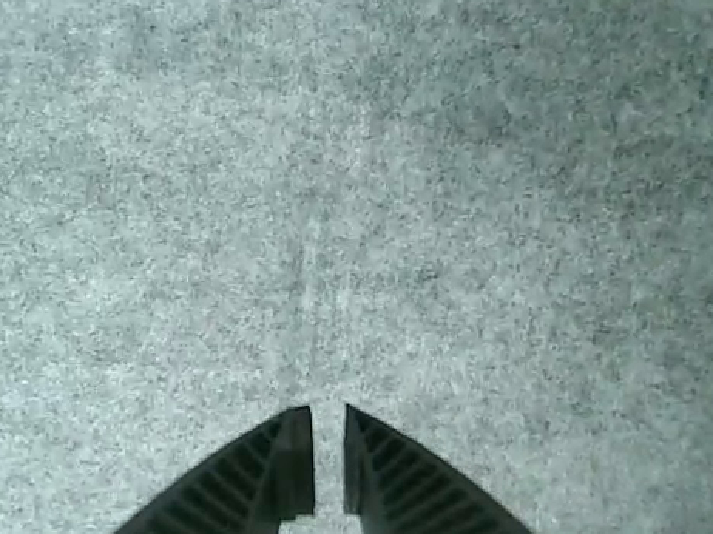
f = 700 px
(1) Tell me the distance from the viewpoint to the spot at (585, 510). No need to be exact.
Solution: The depth is 24 cm.
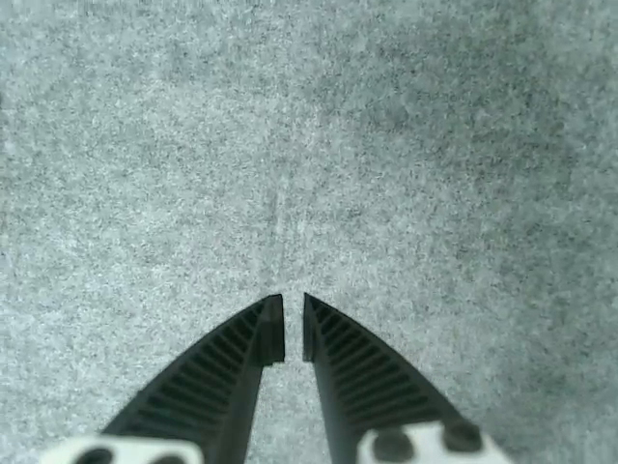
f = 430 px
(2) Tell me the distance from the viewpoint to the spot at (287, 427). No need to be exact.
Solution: The depth is 26 cm.
